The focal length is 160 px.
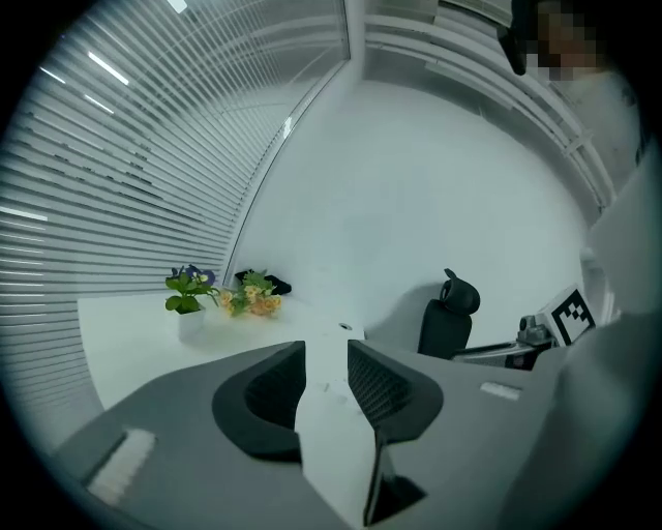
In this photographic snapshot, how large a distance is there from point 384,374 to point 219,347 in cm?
34.5

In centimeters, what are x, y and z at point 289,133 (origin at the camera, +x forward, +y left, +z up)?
(56.9, 19.2, 59.1)

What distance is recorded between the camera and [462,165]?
73.0 cm

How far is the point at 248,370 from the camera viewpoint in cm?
6.8

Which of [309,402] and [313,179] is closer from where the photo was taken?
[309,402]

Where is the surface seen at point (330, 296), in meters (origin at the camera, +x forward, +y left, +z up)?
(0.805, 0.006, -0.171)

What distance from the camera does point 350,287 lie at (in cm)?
79.4

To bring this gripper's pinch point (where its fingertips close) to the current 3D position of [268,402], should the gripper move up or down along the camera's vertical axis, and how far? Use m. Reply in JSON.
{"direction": "down", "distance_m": 0.023}

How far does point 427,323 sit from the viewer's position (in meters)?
0.474

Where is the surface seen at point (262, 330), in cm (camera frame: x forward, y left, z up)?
(40.1, 19.7, -18.9)

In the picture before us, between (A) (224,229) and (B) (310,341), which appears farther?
(A) (224,229)

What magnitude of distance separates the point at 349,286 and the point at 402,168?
2.477 ft

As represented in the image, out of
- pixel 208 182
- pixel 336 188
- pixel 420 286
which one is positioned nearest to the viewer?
pixel 208 182

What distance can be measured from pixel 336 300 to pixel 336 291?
4.9 centimetres

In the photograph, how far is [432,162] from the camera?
76.2 centimetres

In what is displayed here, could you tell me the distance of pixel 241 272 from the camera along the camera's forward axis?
0.629 m

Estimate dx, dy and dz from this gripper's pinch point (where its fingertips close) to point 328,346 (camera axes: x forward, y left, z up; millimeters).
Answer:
(347, 18, -206)

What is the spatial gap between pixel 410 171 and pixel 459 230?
44.4 centimetres

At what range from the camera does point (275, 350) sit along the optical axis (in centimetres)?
9.5

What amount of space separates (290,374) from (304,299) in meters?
0.754

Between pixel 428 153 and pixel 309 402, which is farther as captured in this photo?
pixel 428 153

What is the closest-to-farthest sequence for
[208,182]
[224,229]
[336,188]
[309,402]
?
[309,402], [208,182], [224,229], [336,188]

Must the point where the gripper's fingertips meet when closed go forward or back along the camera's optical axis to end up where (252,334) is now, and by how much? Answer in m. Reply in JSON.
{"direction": "forward", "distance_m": 0.252}

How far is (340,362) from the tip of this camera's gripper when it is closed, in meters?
0.354

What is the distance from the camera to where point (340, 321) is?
2.422 ft

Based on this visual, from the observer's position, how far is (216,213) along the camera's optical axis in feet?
1.534

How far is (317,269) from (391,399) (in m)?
0.771
